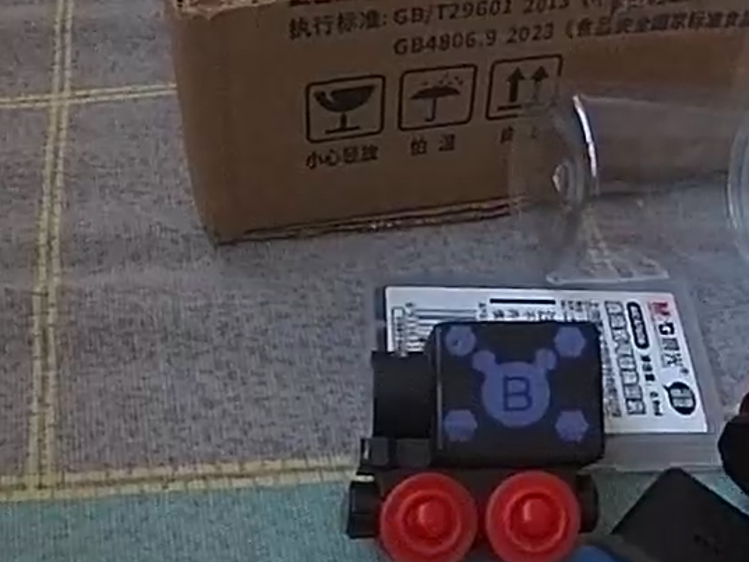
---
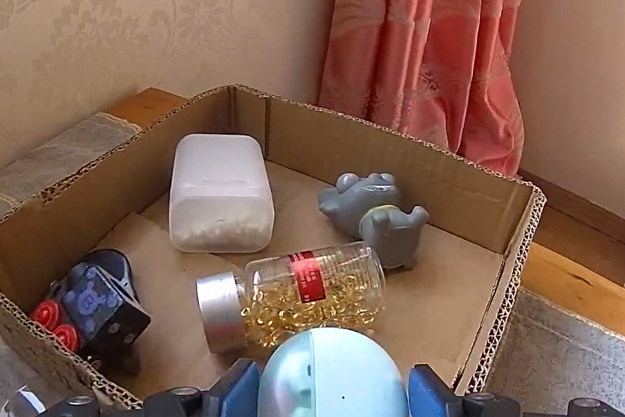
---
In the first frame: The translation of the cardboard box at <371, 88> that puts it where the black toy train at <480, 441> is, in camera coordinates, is 15 millimeters right, 80 millimeters down and 51 millimeters back.
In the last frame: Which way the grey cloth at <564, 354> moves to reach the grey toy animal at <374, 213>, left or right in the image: left.
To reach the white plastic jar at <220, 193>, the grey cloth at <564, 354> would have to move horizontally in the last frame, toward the left.
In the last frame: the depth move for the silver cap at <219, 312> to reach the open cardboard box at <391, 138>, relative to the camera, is farther
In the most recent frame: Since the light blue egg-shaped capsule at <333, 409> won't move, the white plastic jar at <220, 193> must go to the right in the image to meet it.
